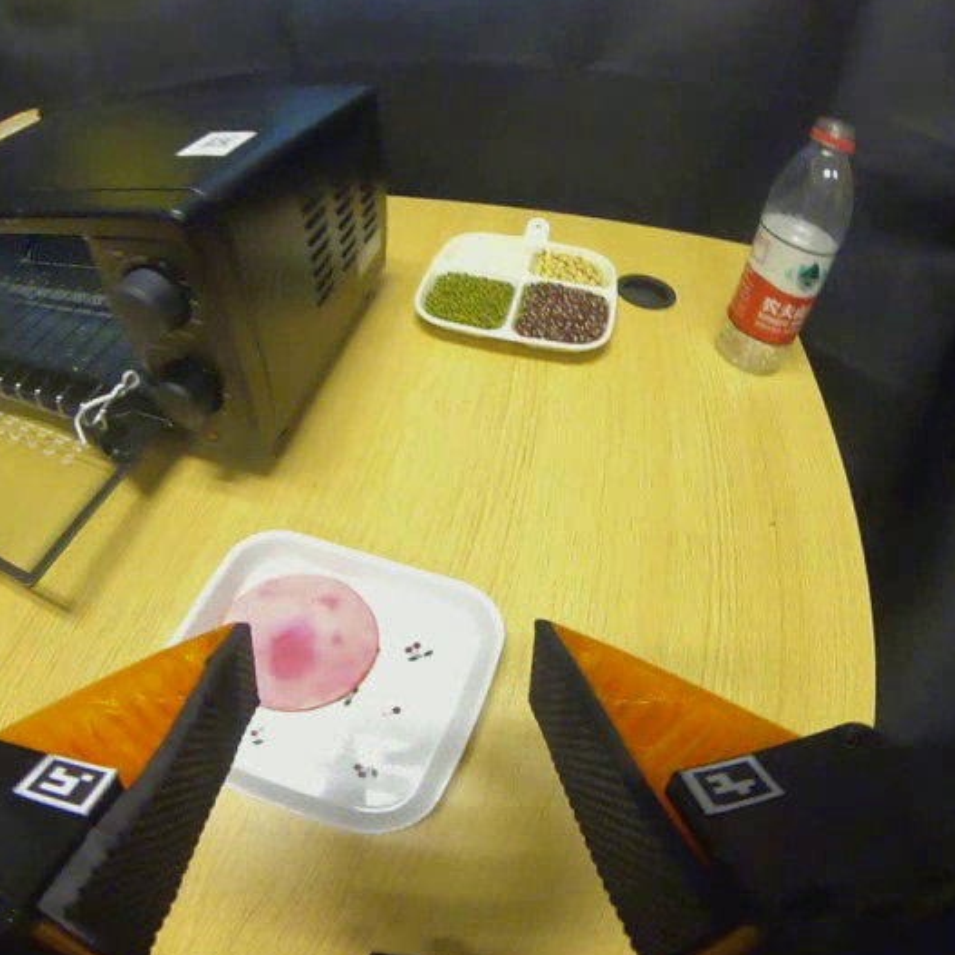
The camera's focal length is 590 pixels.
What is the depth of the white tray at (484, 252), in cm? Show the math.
Actual size ≈ 15.7 cm
Opposite edges: (431, 263), (617, 297)
Apparent size = √((617 − 431)² + (297 − 263)²) = 189 px
Distance = focal length × actual size ÷ apparent size = 590 × 15.7 ÷ 189 = 49.0 cm
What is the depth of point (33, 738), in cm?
7.0
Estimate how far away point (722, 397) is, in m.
0.366
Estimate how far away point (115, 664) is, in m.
0.237
